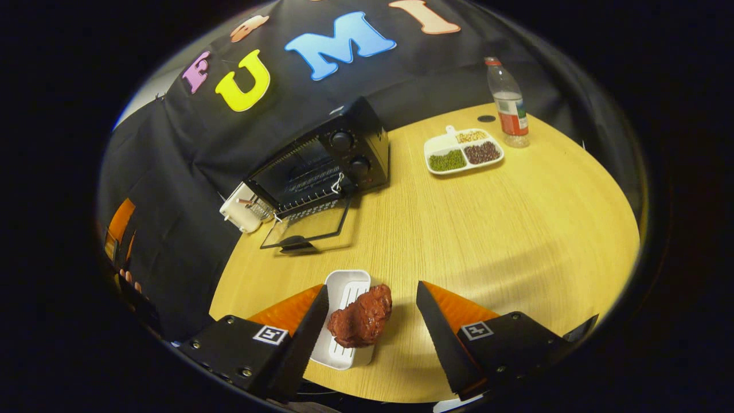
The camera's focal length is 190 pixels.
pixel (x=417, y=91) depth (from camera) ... 461 millimeters
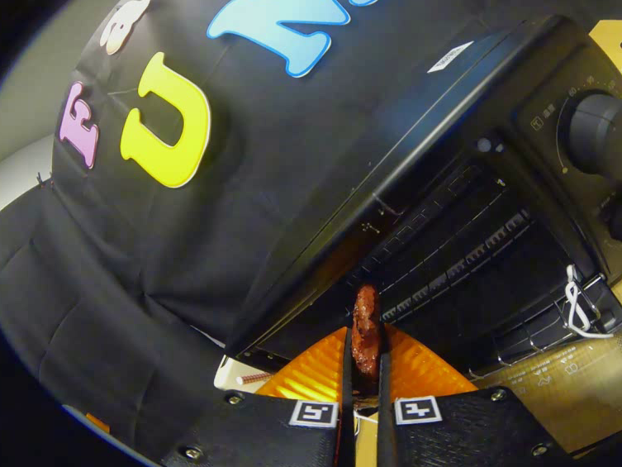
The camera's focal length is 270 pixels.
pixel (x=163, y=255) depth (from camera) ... 726 millimeters
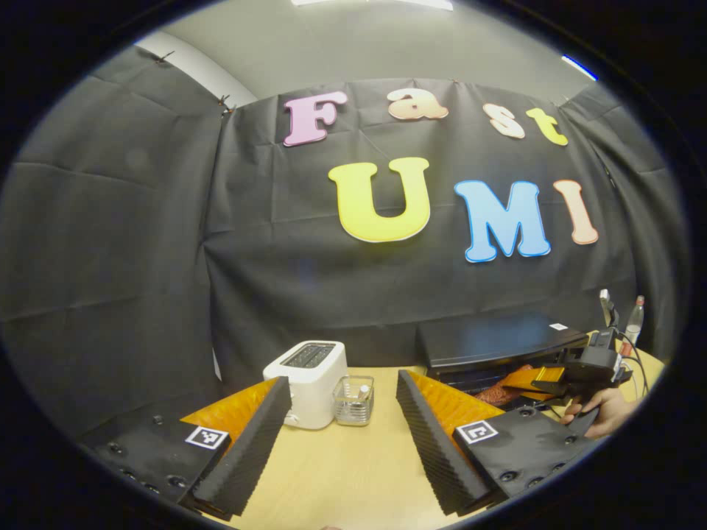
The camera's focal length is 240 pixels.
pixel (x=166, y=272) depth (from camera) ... 575 millimeters
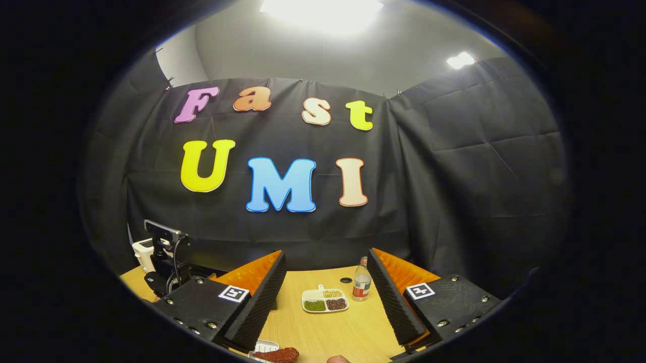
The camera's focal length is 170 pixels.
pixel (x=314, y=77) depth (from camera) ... 1143 millimeters
